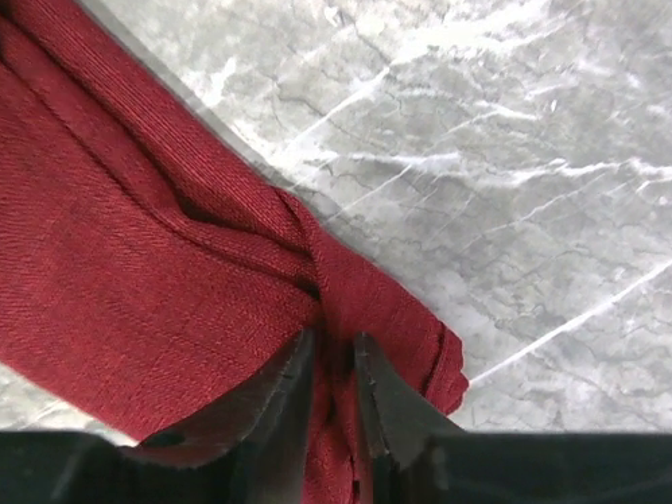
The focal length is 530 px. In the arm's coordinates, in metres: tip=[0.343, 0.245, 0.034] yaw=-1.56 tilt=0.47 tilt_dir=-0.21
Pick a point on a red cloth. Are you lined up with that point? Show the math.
Red cloth: at (100, 245)
Going straight down, the gripper lands at: (331, 345)
Offset right in the image ≈ -0.058 m
Offset up in the image ≈ 0.032 m
Image right, in the arm's axes = (cos(yaw), sin(yaw)) = (cos(-1.56), sin(-1.56)) = (0.011, -1.000)
Image up, in the arm's axes = (-sin(yaw), cos(yaw)) = (1.000, 0.011)
Move = offset right · image right + offset up · image up = -0.058 · (0.011, -1.000) + 0.032 · (1.000, 0.011) = (0.031, 0.058) m
New position = tip + move = (0.343, 0.245) + (0.031, 0.058) = (0.374, 0.303) m
Length of the move = √(0.031² + 0.058²) = 0.066 m
Lined up (within 0.02 m)? 0.066 ≥ 0.02, so no
